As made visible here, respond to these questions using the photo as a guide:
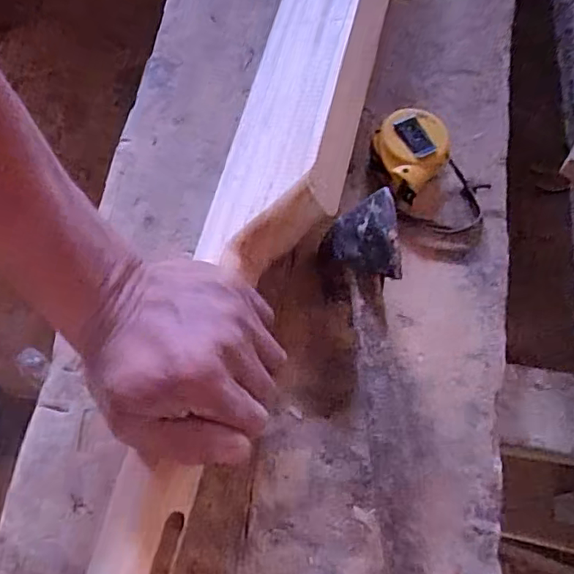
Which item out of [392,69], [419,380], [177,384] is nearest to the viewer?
[177,384]

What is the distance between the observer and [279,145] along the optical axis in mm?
396

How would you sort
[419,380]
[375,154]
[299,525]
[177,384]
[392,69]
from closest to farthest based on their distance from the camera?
1. [177,384]
2. [299,525]
3. [419,380]
4. [375,154]
5. [392,69]

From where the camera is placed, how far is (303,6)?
1.519 ft

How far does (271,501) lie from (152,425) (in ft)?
0.344

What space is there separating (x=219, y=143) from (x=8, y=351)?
852mm

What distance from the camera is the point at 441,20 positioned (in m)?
0.507

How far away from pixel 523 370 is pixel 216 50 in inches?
14.44

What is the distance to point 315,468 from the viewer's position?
1.204 ft

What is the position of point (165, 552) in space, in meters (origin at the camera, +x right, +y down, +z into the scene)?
(-0.065, 0.143, 0.311)

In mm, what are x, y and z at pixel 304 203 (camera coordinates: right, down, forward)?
(11, -53, 365)

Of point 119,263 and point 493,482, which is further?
point 493,482

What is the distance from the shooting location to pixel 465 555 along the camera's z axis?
1.133ft

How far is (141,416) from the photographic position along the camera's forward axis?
11.51 inches

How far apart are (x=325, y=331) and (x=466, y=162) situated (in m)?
0.178

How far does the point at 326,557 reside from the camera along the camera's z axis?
0.346m

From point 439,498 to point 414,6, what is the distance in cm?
41.3

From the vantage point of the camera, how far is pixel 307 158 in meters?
0.369

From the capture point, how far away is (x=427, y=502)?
0.351 meters

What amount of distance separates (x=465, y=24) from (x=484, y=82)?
0.198 ft

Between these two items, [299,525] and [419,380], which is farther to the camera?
[419,380]

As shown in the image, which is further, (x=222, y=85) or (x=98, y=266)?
(x=222, y=85)

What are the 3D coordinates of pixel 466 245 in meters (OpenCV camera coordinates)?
(0.133, -0.031, 0.427)
